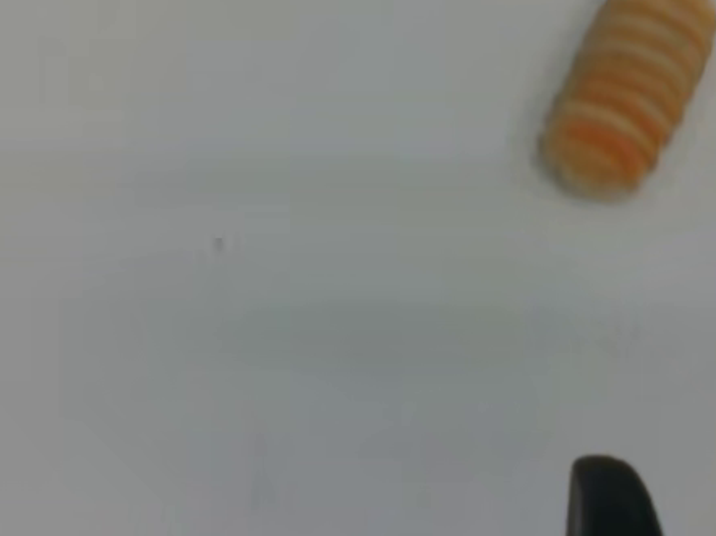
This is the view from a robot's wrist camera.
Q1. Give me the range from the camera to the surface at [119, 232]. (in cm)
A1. 51

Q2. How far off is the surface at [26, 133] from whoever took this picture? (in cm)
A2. 54

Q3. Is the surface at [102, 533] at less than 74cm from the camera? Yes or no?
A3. Yes

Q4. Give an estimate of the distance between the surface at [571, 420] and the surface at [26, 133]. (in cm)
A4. 32

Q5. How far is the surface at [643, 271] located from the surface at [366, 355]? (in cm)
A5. 15

